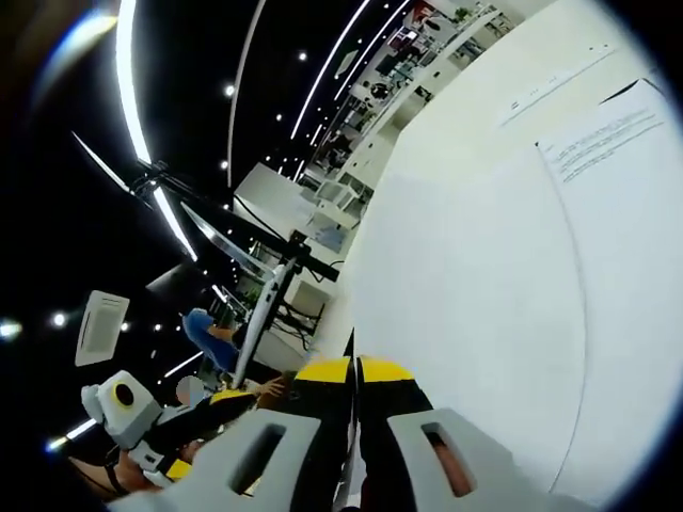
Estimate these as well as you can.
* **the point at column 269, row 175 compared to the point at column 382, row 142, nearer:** The point at column 382, row 142
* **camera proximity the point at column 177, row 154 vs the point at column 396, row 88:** The point at column 177, row 154
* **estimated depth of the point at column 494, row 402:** 0.1 m
